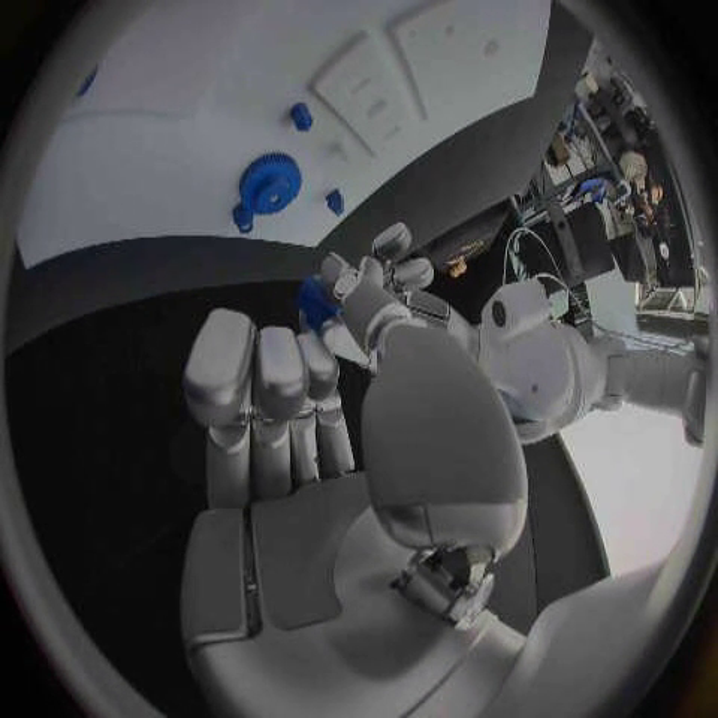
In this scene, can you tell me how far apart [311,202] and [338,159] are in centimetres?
6.2

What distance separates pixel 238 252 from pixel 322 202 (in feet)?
0.417

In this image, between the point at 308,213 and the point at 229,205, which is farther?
the point at 308,213

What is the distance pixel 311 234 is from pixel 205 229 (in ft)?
0.531

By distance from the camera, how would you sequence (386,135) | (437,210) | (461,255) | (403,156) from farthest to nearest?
(461,255)
(437,210)
(403,156)
(386,135)

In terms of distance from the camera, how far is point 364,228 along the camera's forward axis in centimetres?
35.5

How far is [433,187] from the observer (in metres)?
0.295

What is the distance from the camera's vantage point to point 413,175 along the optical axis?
247 mm

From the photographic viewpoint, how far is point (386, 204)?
0.303 metres

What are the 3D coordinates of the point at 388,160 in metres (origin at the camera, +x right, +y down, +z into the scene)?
(0.043, -0.193, 0.198)

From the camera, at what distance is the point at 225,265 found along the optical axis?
0.247 m

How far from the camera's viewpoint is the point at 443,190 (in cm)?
31.2

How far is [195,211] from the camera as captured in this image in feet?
0.447

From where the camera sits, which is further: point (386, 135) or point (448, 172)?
point (448, 172)

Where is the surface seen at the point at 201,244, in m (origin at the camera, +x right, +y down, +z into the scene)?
(-0.176, -0.107, 0.181)

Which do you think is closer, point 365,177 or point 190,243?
point 190,243

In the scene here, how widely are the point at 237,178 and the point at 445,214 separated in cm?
47.4

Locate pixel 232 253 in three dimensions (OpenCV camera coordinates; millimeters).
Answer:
(-165, -116, 234)

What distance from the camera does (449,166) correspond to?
0.244 metres

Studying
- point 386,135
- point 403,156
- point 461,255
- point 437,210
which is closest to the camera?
point 386,135

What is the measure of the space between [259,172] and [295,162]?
0.122ft

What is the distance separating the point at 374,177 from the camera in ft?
0.722

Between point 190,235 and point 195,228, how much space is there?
1.2 centimetres
